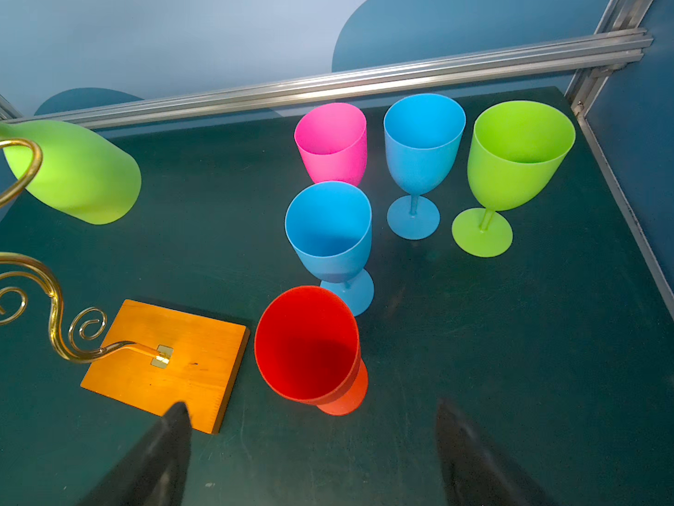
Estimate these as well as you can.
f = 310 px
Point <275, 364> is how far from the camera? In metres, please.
It's about 0.268 m away.
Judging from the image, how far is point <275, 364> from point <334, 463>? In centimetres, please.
15.3 cm
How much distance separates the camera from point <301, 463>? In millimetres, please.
349 mm, roughly.
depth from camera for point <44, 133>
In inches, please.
Estimated at 8.9 in.
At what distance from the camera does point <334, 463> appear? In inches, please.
It's 13.6 in away.
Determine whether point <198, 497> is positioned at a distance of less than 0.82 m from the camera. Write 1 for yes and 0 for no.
1
